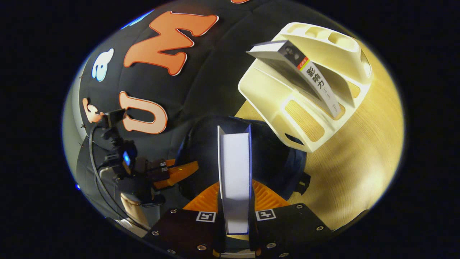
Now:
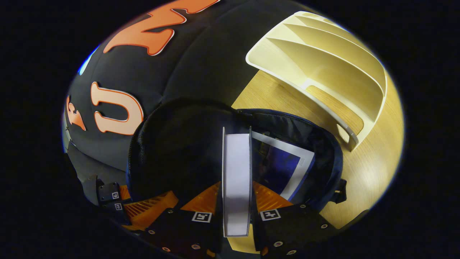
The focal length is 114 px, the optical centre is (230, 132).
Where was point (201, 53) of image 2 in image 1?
[211, 74]
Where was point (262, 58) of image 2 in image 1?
[251, 85]
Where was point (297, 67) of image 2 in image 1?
[279, 88]
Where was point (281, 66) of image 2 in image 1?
[265, 90]
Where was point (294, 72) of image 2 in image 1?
[277, 92]
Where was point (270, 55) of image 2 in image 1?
[257, 82]
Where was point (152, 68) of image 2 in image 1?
[174, 85]
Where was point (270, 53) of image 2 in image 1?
[257, 80]
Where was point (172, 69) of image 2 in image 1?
[190, 87]
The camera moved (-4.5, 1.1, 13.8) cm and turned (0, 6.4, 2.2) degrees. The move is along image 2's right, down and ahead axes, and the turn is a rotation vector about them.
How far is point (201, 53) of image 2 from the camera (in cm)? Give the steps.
In image 1: (211, 74)
Lens distortion: too large to triangulate
Estimated depth: about 27.5 cm
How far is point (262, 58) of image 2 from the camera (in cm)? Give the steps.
In image 1: (251, 85)
Lens distortion: too large to triangulate
Estimated depth: about 17.4 cm
